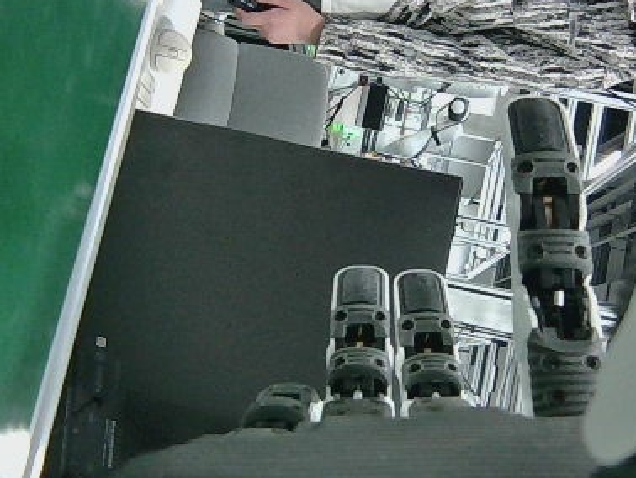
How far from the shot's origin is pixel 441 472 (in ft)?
0.32

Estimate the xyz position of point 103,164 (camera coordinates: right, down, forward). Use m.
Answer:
(-0.072, -0.025, 0.269)

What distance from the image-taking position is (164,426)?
23.98 inches

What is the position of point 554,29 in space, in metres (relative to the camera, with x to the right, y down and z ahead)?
(0.393, -0.349, 1.265)

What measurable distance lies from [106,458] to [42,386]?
381 mm

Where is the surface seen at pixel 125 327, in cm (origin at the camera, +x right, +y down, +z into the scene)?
(-14.3, 6.6, 59.9)

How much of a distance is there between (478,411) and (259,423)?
0.08 metres

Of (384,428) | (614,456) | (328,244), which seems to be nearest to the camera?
(614,456)

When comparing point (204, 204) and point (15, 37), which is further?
point (204, 204)

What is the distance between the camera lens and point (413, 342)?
9.28 inches

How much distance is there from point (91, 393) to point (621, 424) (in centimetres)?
57.7

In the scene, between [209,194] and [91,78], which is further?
[209,194]

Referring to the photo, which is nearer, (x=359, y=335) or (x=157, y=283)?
(x=359, y=335)

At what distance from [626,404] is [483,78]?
51.44 inches

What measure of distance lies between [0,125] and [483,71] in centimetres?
120.7

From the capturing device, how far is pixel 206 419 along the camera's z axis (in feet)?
1.96

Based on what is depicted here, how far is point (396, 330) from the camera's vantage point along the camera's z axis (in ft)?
0.82

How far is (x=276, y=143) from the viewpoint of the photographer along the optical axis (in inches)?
21.80

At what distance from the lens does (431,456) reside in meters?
0.10

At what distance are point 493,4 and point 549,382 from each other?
119.1cm

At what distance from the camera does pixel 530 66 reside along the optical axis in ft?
4.30

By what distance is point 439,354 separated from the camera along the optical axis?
0.761 ft

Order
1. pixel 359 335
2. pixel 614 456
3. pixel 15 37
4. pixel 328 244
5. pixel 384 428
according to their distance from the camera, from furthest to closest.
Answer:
1. pixel 328 244
2. pixel 359 335
3. pixel 15 37
4. pixel 384 428
5. pixel 614 456
